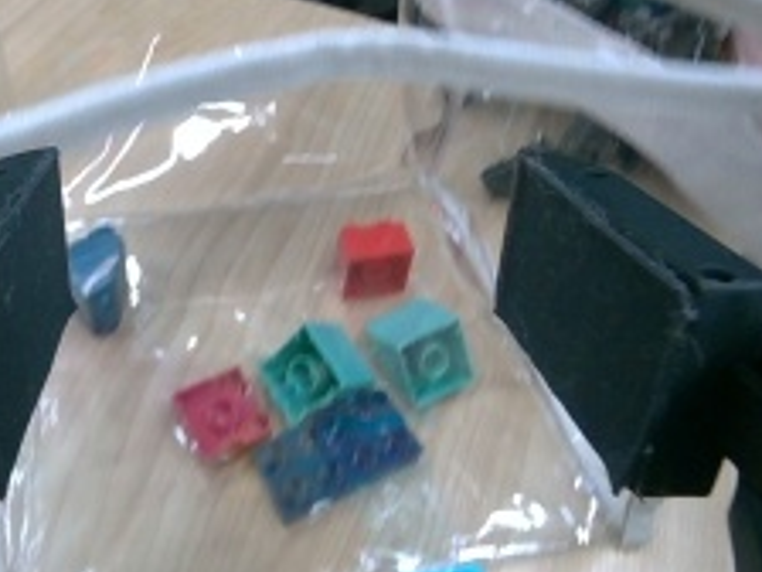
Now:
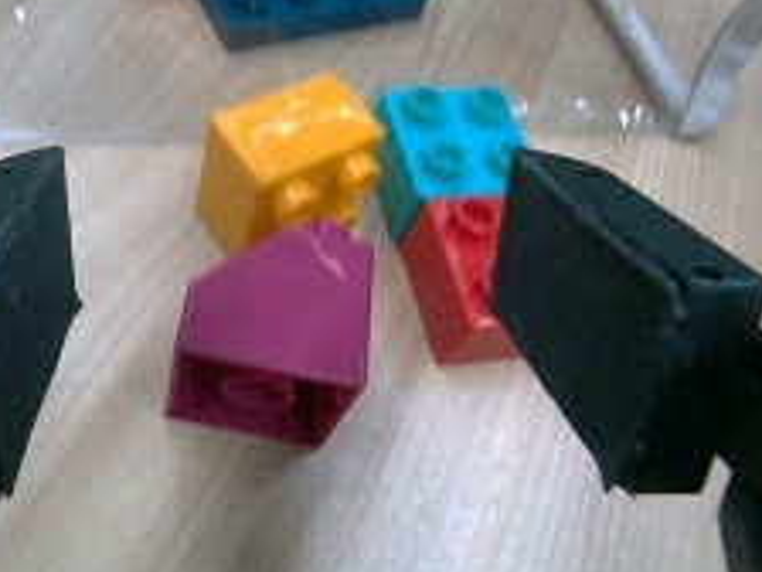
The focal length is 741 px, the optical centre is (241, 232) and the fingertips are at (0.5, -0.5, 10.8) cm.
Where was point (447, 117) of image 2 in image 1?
out of view
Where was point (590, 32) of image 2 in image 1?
[548, 442]
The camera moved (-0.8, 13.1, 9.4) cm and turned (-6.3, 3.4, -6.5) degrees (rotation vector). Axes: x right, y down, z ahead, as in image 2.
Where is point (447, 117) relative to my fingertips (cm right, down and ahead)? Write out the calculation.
Match in image 1: out of view, so can't triangulate
Depth ≈ 17.4 cm
Right of the camera = (x - centre x) * depth / focal length = (447 - 241) * 17.4 / 741 = 4.8 cm
Down from the camera = (y - centre y) * depth / focal length = (117 - 232) * 17.4 / 741 = -2.7 cm
From the fingertips = (right, down, depth) - fingertips = (4.8, -2.7, 17.4) - (0.5, -0.5, 10.8) = (4.3, -2.2, 6.6) cm
Between the fingers? no
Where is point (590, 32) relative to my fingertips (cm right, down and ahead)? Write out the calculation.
Match in image 1: (548, 442)
Lens distortion: small
Without the rotation = (548, 442) rotated by (6.3, -3.4, 6.5) degrees = (471, 382)
Parallax in y = 382 - 32 = 350 px
Pixels from centre = 382 - 232 = 150 px
Depth = (focal length * move down - pixels from centre * move ahead) / parallax = (741 * 13.1 - 150 * 9.4) / 350 = (9707.1 - 1410) / 350 = 8297.1 / 350 = 23.7 cm
Right of the camera = (x - centre x) * depth / focal length = (590 - 241) * 23.7 / 741 = 11.2 cm
Down from the camera = (y - centre y) * depth / focal length = (32 - 232) * 23.7 / 741 = -6.4 cm
From the fingertips = (right, down, depth) - fingertips = (11.2, -6.4, 23.7) - (0.5, -0.5, 10.8) = (10.7, -5.9, 12.9) cm
Between the fingers? no
